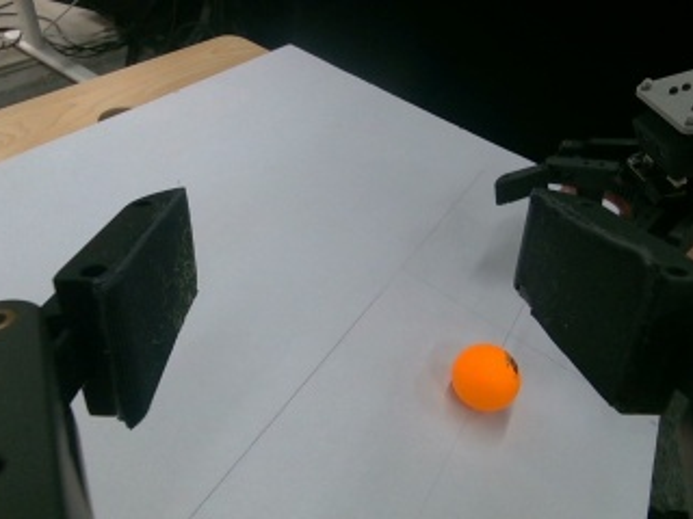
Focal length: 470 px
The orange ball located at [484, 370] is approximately 4 cm in width.
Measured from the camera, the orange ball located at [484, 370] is 27 cm away.
